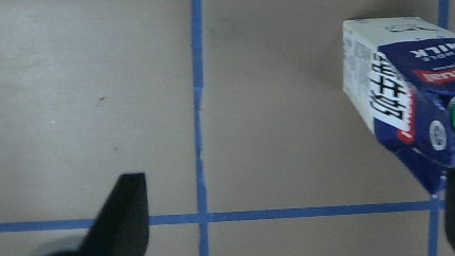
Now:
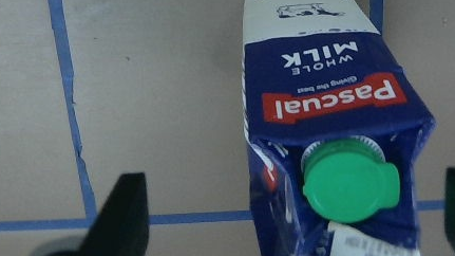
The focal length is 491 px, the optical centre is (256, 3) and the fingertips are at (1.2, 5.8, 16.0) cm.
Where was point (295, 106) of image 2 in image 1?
[436, 76]
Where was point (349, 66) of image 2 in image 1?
out of view
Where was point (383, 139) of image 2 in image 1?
out of view
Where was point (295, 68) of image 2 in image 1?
[424, 57]
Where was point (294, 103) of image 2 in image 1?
[435, 74]
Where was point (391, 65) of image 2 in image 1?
out of view
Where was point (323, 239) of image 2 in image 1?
out of view
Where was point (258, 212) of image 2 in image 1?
[405, 155]
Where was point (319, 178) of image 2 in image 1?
out of view
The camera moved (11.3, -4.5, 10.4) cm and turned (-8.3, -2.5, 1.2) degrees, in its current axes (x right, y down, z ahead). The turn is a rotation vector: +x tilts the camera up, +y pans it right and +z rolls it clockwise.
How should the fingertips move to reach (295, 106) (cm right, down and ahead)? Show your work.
Match in image 1: (436, 76)
Lens distortion: small
With the camera's turn undone = (436, 76) rotated by (8.3, 2.5, -1.2) degrees = (459, 1)
Disparity in x = 459 − 295 = 164 px
Pixels from centre = 459 − 256 = 203 px
Depth = (focal length × move right − pixels from centre × move ahead) / disparity = (491 × 11.3 − 203 × 10.4) / 164 = (5548.3 − 2111.2) / 164 = 3437.1 / 164 = 21.0 cm
Right of the camera = (x − centre x) × depth / focal length = (295 − 256) × 21.0 / 491 = 1.7 cm
Down from the camera = (y − centre y) × depth / focal length = (106 − 3) × 21.0 / 491 = 4.4 cm
From the fingertips = (right, down, depth) − fingertips = (1.7, 4.4, 21.0) − (1.2, 5.8, 16.0) = (0.5, -1.4, 5.0) cm
Between the fingers? no
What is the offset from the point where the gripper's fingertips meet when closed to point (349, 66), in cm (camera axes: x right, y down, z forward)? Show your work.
Match in image 1: out of view, so can't triangulate
Estimated depth ≈ 22.3 cm
Right of the camera = (x − centre x) × depth / focal length = (349 − 256) × 22.3 / 491 = 4.2 cm
Down from the camera = (y − centre y) × depth / focal length = (66 − 3) × 22.3 / 491 = 2.9 cm
From the fingertips = (right, down, depth) − fingertips = (4.2, 2.9, 22.3) − (1.2, 5.8, 16.0) = (3.0, -2.9, 6.3) cm
Between the fingers? no
